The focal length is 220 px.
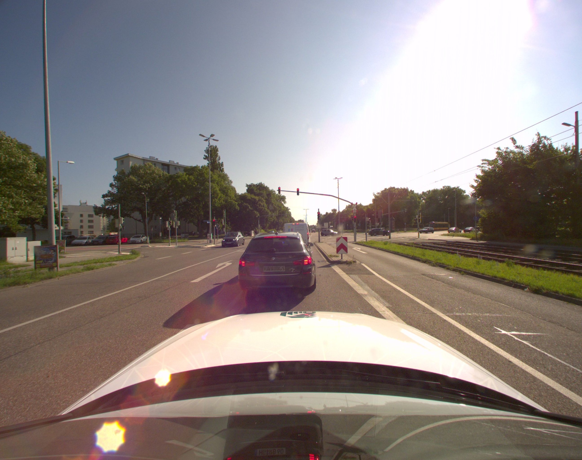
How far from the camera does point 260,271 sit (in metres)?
4.72

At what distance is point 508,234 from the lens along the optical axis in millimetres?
25266

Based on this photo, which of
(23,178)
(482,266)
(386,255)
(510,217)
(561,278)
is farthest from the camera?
(510,217)

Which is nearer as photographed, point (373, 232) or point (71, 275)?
point (71, 275)

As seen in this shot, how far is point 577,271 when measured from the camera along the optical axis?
7516 millimetres

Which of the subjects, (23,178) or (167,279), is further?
(23,178)

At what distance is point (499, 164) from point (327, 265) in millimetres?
26183

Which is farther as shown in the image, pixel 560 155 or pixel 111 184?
pixel 111 184

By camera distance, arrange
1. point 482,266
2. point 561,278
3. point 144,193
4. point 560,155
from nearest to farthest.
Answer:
1. point 561,278
2. point 482,266
3. point 560,155
4. point 144,193

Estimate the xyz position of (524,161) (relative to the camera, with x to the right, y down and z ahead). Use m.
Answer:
(22.48, -6.47, 21.35)

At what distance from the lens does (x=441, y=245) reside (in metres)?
20.4

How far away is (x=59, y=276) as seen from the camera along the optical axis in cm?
827

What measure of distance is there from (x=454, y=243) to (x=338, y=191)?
3520 cm

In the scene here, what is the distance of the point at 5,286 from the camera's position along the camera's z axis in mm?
6725

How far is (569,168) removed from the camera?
18.2 m

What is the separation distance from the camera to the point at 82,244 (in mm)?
36085

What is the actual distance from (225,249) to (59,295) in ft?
44.5

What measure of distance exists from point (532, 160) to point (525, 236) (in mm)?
7638

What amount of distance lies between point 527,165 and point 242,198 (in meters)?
52.8

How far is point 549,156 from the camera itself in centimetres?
1921

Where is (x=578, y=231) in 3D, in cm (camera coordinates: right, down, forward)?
(2399, 27, 1846)

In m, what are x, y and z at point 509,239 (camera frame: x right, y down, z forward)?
(23.13, 1.11, 23.53)

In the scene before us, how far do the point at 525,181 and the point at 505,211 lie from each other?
579 centimetres
